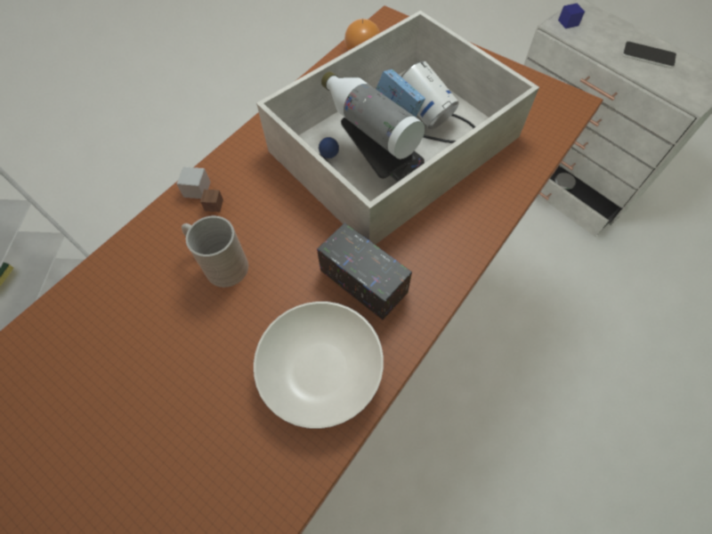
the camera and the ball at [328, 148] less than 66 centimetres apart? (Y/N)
N
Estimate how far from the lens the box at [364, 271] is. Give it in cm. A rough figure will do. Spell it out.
seventy centimetres
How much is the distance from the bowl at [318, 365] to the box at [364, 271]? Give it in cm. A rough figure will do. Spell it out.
sixteen centimetres
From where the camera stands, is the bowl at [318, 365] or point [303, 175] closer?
the bowl at [318, 365]
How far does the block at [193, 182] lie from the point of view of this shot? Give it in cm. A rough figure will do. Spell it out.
eighty-three centimetres
